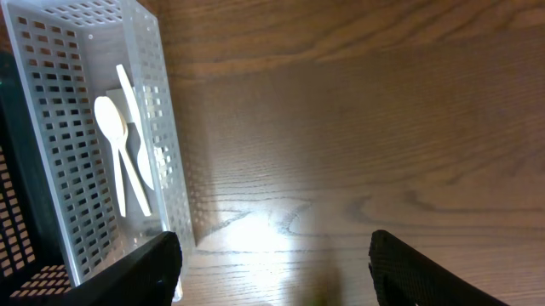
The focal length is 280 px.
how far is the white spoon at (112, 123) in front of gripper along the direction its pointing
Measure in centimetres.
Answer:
26 centimetres
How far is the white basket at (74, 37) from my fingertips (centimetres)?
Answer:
39 centimetres
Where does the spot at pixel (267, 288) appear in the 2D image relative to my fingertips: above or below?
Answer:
Below
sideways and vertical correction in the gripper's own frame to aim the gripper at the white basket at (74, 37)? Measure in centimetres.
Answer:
Left 24 centimetres and up 6 centimetres
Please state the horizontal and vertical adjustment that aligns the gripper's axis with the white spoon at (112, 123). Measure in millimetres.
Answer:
Left 200 millimetres and down 41 millimetres
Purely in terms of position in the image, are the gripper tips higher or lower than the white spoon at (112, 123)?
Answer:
Lower
